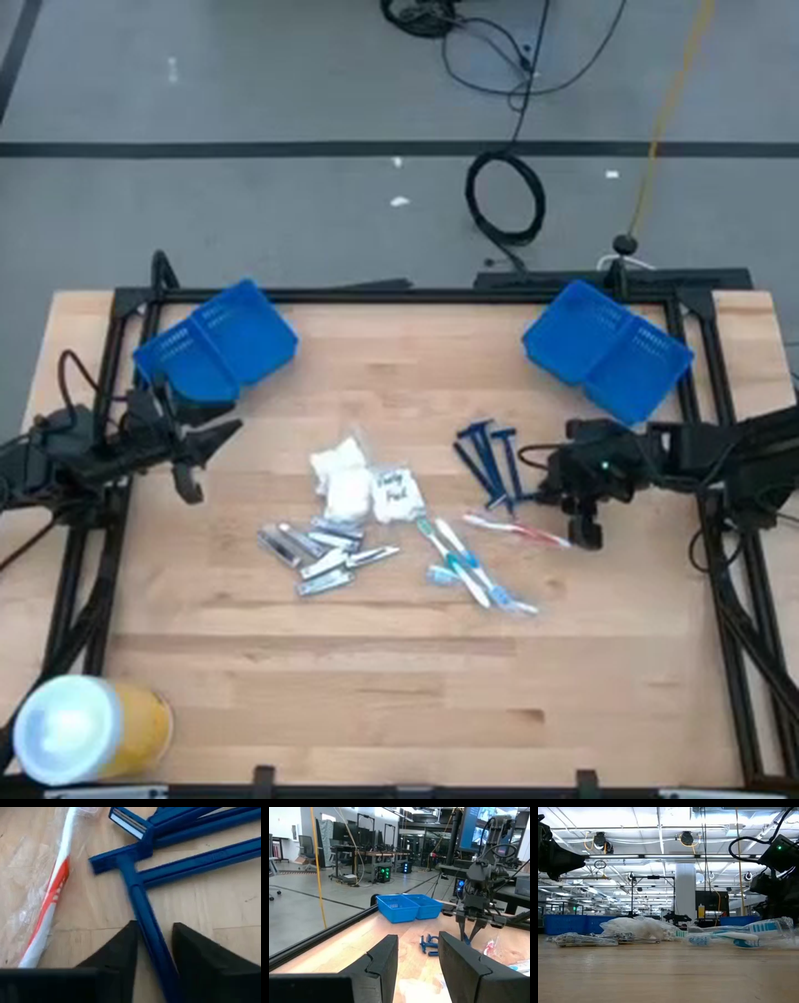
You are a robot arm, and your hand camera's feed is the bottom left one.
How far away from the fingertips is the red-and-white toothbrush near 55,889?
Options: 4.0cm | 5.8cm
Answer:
5.8cm
